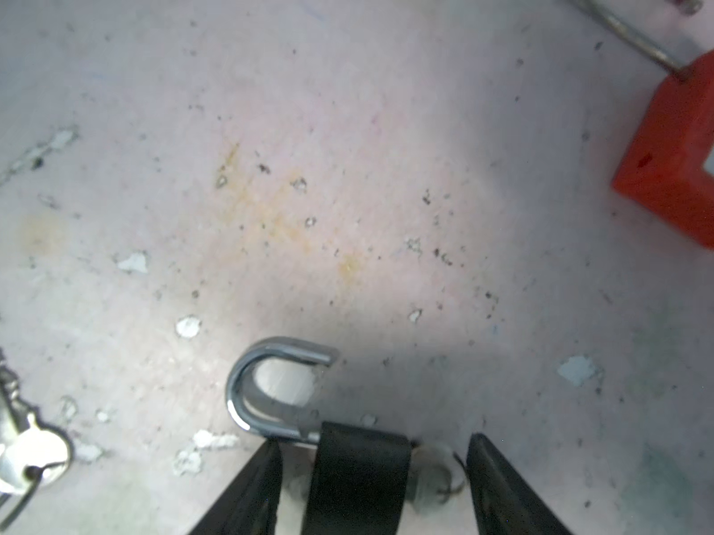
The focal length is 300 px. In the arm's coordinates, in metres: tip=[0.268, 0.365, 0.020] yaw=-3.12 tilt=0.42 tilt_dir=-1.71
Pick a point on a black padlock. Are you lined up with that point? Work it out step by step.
Black padlock: at (358, 477)
Where the gripper would land: (368, 452)
Gap right in the image: about -0.003 m
Gap up in the image: about -0.004 m
Image right, in the arm's axes = (cos(yaw), sin(yaw)) = (cos(-3.12), sin(-3.12)) = (-1.000, -0.022)
Image up, in the arm's axes = (-sin(yaw), cos(yaw)) = (0.022, -1.000)
Move = gap right * image right + gap up * image up = -0.003 * (-1.000, -0.022) + (-0.004) * (0.022, -1.000) = (0.003, 0.004) m
New position = tip + move = (0.268, 0.365) + (0.003, 0.004) = (0.271, 0.369) m
Length of the move = sqrt(0.003^2 + 0.004^2) = 0.005 m
Lined up (within 0.02 m)? 0.005 < 0.02, so yes
